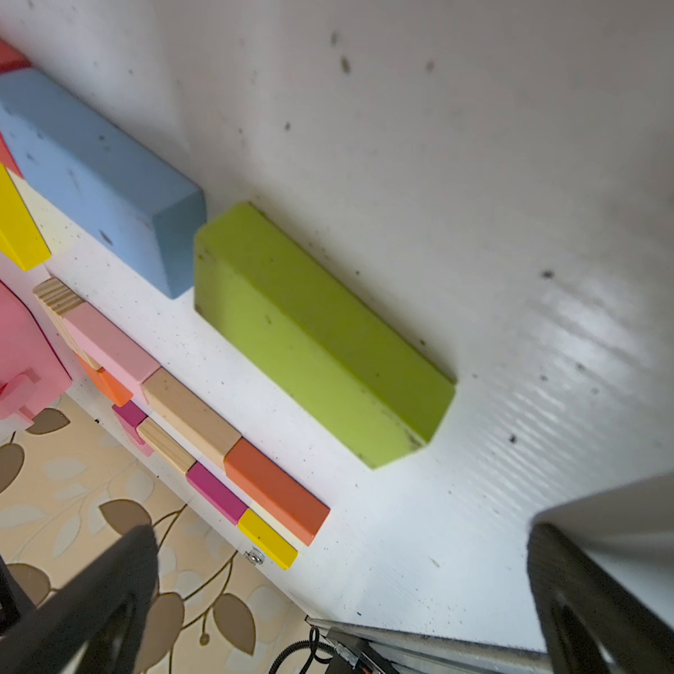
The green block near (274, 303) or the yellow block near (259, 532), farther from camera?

My answer is the yellow block.

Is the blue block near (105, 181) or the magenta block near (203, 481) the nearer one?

The blue block is closer.

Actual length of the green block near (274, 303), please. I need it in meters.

It comes to about 0.060 meters.

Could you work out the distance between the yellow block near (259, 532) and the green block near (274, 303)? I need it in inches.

The distance is about 11.7 inches.

